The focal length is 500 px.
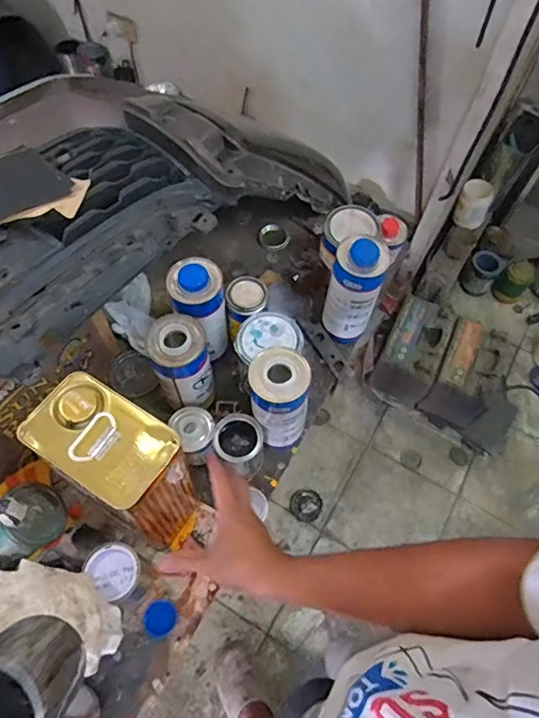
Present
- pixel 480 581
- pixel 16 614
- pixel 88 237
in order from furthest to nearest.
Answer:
1. pixel 88 237
2. pixel 16 614
3. pixel 480 581

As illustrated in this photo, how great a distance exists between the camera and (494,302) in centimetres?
188.6

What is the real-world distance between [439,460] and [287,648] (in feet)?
2.377

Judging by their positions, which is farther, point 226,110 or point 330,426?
point 226,110

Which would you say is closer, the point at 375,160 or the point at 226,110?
the point at 375,160

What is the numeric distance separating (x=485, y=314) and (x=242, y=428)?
1.378m

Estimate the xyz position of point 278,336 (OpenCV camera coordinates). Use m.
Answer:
(0.015, -0.035, 0.781)

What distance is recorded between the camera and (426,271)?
1.691 meters

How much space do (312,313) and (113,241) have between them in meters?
0.396

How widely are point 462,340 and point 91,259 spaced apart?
3.961 ft

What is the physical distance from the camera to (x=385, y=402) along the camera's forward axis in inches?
65.48

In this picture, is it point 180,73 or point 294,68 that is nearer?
point 294,68

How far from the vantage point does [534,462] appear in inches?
63.34

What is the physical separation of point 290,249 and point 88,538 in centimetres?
65.7

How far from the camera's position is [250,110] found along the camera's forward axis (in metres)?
1.831

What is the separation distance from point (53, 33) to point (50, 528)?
7.567 feet

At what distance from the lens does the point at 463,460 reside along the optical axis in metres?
1.606

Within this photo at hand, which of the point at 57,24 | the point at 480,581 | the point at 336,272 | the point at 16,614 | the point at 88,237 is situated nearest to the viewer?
the point at 480,581

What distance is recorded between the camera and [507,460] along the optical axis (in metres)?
1.588

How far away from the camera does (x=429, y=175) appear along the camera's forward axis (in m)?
1.666

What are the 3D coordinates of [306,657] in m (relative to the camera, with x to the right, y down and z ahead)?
(0.099, 0.801, 1.336)

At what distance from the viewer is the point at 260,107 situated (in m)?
1.801

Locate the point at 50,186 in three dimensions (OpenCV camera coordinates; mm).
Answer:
(-309, -243, 702)
